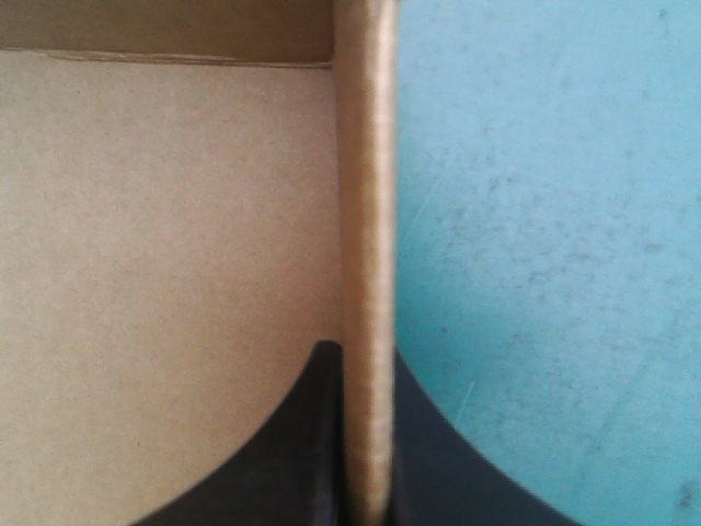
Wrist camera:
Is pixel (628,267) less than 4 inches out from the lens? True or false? False
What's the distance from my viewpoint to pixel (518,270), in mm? 168 millimetres
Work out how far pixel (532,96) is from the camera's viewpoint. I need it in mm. 167 millimetres
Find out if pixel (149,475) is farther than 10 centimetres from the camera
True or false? True
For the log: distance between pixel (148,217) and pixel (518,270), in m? 0.114 metres
